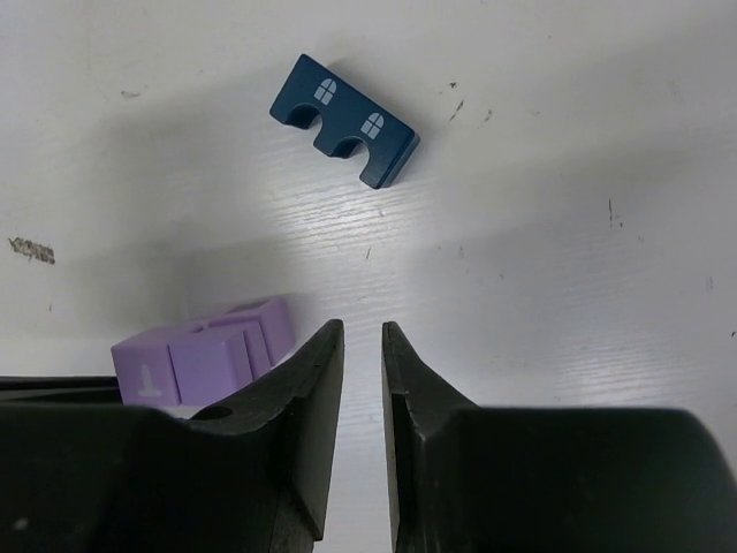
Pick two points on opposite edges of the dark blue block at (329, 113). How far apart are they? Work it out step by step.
Physical size ~ 6.1 cm
Endpoints: (285, 83), (402, 165)
Apparent size = sqrt((402 - 285)**2 + (165 - 83)**2) = 143 px
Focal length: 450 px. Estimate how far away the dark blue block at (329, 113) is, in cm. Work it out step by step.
Depth = focal length * physical size / apparent size = 450 * 6.1 / 143 = 19.2 cm
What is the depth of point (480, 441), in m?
0.033
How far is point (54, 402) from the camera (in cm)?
18.6
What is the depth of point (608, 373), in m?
0.223
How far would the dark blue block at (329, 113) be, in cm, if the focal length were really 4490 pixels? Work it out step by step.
Depth = focal length * physical size / apparent size = 4490 * 6.1 / 143 = 191.5 cm
